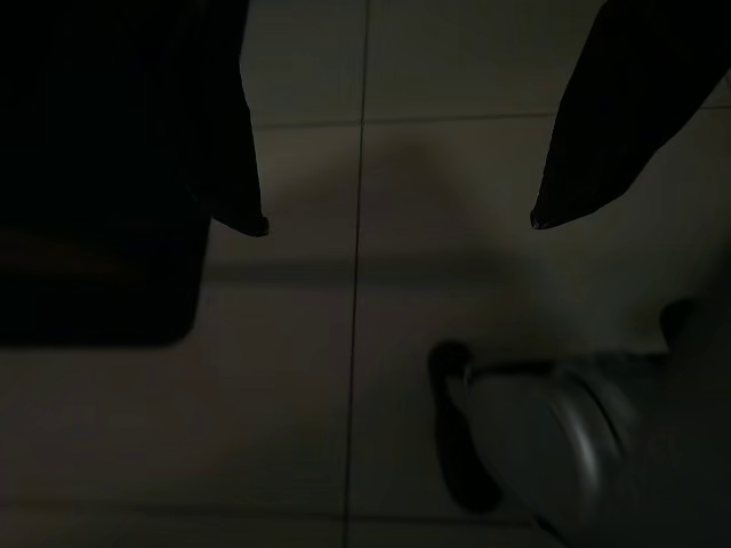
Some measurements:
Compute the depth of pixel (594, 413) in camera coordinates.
~7.5 in
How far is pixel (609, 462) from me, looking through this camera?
~7.2 in
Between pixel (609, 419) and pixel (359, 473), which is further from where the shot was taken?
Pixel (359, 473)
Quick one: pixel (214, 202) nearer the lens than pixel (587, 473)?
Yes
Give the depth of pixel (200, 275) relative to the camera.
~25.2 in
